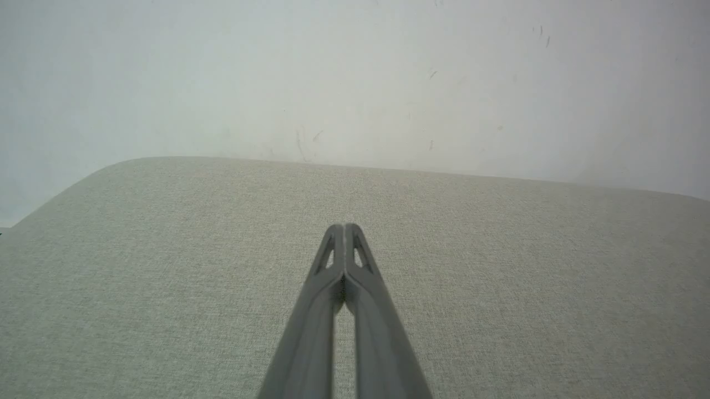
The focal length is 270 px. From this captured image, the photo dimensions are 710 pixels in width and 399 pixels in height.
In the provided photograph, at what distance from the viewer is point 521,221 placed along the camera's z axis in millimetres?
306

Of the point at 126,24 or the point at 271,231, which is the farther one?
the point at 126,24

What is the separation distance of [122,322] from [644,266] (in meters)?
0.449

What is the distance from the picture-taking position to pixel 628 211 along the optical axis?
357 mm

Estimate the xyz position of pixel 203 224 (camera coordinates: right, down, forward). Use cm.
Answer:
(-15.0, 3.3, 27.2)

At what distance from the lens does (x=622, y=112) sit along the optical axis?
1.684ft

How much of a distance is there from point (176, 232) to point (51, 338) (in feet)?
0.370

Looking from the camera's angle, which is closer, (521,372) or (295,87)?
(521,372)

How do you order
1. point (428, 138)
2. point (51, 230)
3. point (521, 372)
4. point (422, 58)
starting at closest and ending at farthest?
point (521, 372) < point (51, 230) < point (422, 58) < point (428, 138)

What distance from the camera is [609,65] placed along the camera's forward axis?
467 mm

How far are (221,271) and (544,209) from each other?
36.8cm

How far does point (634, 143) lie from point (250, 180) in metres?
0.752

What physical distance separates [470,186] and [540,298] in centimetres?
19.4

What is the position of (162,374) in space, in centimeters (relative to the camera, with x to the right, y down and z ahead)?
(-11.3, 10.9, 15.7)

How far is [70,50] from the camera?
0.464 meters

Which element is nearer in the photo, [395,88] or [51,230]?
[51,230]

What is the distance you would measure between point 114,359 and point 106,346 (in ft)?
0.044

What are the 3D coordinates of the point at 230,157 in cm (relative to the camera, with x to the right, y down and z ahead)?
(-26.2, -7.3, 58.1)

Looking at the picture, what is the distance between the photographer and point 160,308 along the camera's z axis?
0.191 metres

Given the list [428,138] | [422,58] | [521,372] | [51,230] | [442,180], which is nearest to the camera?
[521,372]

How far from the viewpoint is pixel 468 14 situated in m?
0.431

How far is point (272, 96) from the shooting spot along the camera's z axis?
1.671 ft

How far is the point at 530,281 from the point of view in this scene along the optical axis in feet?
0.749
